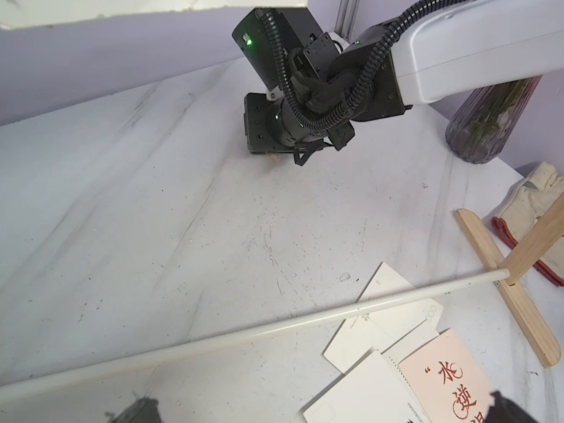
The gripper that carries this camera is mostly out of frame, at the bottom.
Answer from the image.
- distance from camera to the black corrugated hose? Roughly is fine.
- Roughly 31cm
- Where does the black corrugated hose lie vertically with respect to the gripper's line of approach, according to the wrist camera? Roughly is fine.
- 3cm up
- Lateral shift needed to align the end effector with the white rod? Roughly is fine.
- 27cm left
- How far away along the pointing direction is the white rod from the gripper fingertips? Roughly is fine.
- Roughly 12cm
